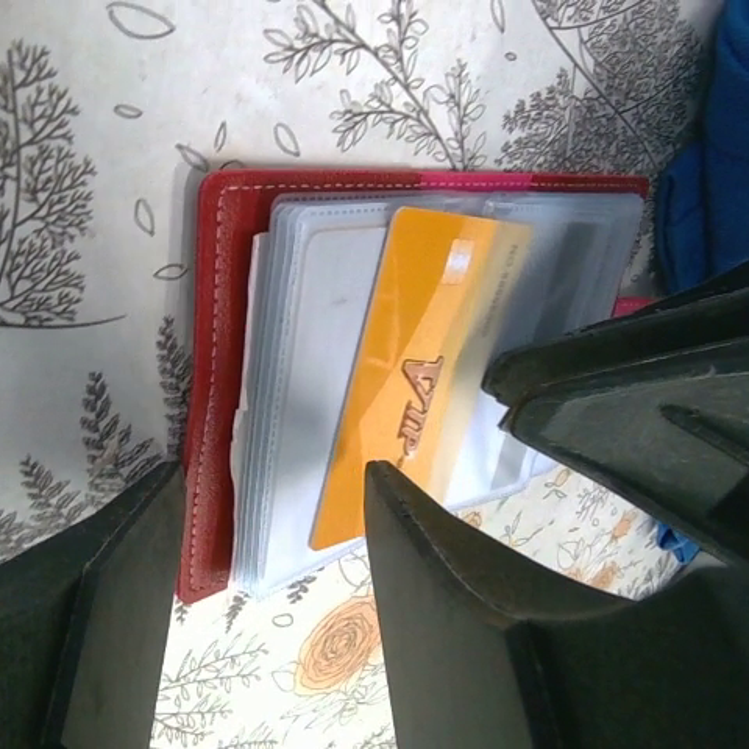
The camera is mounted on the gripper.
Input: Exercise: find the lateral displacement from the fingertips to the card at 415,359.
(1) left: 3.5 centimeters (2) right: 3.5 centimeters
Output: 2
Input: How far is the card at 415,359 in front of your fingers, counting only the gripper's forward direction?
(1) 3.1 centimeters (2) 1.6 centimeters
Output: 1
